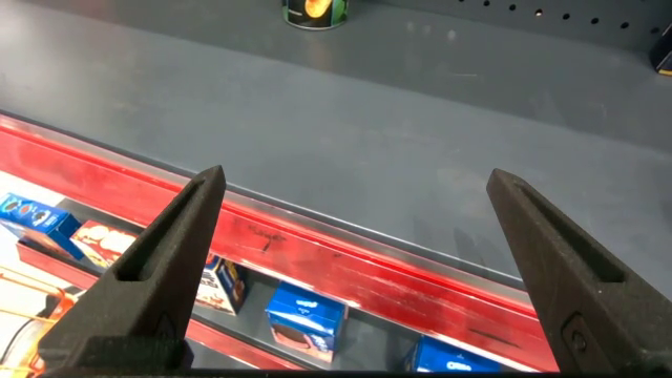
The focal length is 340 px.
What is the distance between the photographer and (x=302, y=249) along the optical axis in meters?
0.185

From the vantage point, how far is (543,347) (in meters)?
0.166

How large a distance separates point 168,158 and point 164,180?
0.017m

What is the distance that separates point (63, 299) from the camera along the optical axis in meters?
0.897

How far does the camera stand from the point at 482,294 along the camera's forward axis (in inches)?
6.40

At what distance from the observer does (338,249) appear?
177 mm

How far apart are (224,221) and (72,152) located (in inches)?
4.25

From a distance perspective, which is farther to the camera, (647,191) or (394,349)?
(394,349)

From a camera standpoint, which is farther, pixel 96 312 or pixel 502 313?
pixel 502 313

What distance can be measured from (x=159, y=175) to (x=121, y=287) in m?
0.143

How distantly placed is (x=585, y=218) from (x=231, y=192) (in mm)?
196

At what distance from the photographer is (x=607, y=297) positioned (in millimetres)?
72

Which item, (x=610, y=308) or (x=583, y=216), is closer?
(x=610, y=308)

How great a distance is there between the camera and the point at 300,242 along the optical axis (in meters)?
0.183

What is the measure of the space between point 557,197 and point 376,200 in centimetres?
10.5

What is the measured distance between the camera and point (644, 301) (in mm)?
71

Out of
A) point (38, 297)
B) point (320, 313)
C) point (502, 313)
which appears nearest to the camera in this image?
point (502, 313)

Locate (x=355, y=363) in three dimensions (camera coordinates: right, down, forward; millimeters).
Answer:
(32, 254, 498)

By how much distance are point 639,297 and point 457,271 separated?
0.098 metres

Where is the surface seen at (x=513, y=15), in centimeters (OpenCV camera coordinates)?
(19.0, -18.2, 36.1)

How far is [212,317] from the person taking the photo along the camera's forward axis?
20.97 inches

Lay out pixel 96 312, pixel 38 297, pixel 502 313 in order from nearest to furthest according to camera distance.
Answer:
pixel 96 312
pixel 502 313
pixel 38 297

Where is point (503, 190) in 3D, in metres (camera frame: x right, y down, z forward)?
(0.056, 0.001, 0.113)
